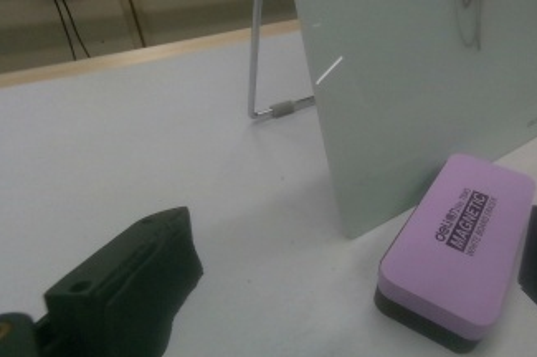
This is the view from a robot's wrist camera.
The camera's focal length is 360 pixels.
The eraser at column 450, row 260 is approximately 5.0 cm in width.
The eraser at column 450, row 260 sits 16.0 cm from the camera.
